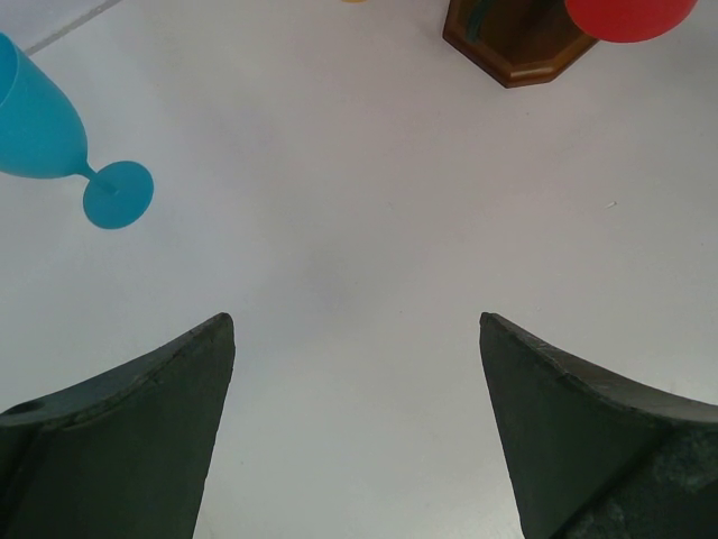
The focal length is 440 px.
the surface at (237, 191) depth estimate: 0.423 m
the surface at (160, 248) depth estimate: 0.415 m
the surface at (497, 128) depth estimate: 0.411 m
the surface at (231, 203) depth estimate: 0.420 m
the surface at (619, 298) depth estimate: 0.357 m
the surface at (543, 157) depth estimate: 0.398 m
